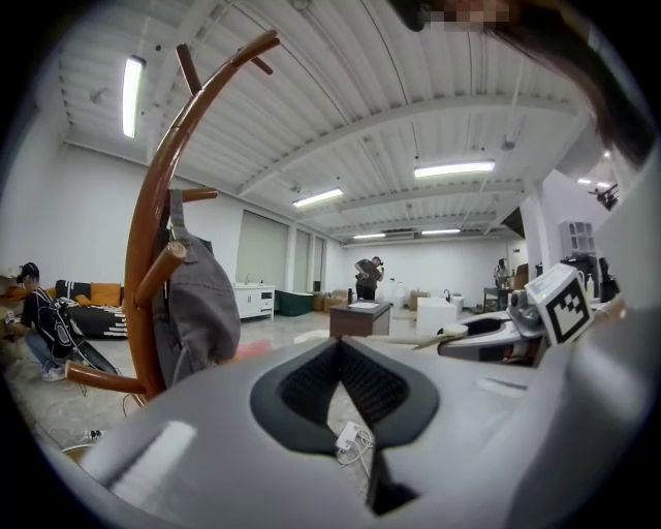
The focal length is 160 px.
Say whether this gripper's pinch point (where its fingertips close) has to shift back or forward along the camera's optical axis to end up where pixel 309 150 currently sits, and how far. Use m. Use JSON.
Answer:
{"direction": "forward", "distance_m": 1.729}

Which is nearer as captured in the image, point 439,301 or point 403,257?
point 439,301

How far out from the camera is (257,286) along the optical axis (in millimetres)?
3037

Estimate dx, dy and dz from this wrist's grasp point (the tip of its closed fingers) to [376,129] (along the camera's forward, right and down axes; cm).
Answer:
(129.8, 47.0, -154.2)

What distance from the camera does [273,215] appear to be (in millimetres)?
3868

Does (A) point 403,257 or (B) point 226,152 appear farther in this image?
(A) point 403,257

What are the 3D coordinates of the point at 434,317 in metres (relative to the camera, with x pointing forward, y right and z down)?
(2.711, 2.010, 1.122)

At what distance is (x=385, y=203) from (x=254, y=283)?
11.323 ft

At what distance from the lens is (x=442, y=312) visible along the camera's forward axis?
2.64m

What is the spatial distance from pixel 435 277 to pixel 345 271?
3.08 m

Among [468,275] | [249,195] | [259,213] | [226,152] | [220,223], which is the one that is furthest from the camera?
[468,275]

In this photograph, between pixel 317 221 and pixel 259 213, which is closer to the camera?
pixel 259 213

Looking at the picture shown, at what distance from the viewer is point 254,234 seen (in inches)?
136.97

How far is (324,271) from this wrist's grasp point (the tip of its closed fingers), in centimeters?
501.1

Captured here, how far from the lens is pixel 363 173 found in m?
2.51

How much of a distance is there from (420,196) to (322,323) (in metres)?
3.38

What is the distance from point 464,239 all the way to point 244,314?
20.631ft

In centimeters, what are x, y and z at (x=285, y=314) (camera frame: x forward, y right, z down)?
(365.0, -119.5, 130.8)

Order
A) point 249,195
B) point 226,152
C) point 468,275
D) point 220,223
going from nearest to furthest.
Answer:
point 226,152 → point 220,223 → point 249,195 → point 468,275

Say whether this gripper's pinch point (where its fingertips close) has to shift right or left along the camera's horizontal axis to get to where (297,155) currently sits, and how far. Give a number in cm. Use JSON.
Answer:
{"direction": "left", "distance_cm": 52.3}

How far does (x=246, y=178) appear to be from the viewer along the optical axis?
8.578ft

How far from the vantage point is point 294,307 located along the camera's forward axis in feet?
12.06

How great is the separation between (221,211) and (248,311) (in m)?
2.13

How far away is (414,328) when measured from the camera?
9.990 feet

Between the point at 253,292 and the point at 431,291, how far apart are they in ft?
16.71

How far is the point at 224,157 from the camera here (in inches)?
77.59

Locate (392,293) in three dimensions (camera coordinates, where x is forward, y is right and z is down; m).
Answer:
(5.193, 2.064, 1.124)
